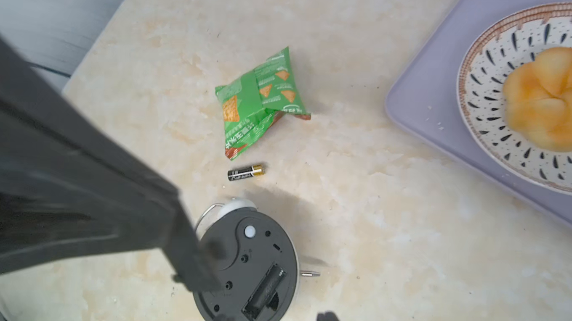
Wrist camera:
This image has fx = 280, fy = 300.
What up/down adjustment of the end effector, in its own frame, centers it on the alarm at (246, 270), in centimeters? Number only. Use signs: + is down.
13.9

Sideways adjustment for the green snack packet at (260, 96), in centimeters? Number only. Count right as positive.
-2.2

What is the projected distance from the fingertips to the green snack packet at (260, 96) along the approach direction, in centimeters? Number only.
27.8

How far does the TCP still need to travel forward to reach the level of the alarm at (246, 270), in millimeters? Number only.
146

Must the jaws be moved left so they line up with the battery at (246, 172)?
Yes.

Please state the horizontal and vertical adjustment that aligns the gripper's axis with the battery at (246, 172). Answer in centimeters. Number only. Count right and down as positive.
[-4.1, 9.9]

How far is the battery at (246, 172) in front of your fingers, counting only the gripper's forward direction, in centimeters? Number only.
26.2

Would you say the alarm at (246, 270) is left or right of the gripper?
left

